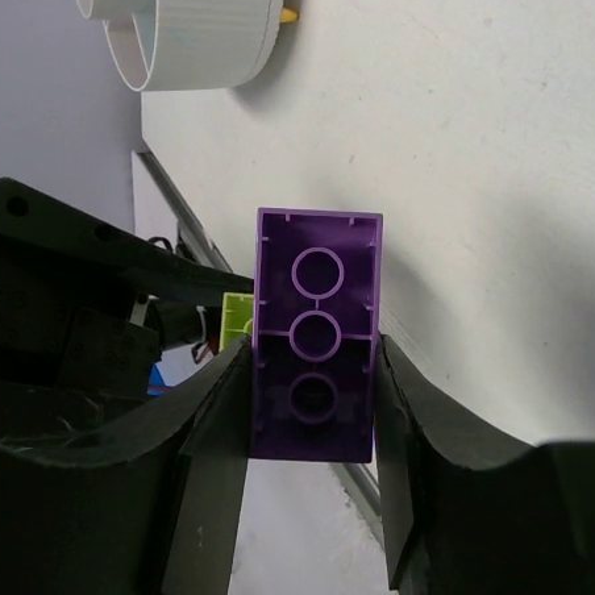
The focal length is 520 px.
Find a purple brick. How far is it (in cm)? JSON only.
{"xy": [316, 299], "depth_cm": 13.3}
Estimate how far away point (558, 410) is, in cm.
23.5
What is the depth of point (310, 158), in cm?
36.4
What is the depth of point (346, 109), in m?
0.318
